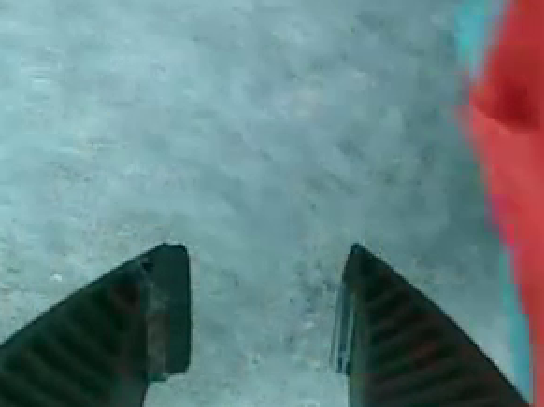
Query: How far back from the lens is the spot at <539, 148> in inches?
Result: 5.5 inches
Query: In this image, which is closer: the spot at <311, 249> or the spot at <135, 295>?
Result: the spot at <135, 295>
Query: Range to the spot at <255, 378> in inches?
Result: 9.9 inches
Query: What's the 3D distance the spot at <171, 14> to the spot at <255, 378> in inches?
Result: 4.5 inches
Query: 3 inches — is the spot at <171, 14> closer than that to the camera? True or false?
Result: false
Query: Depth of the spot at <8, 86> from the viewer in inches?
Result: 7.8 inches
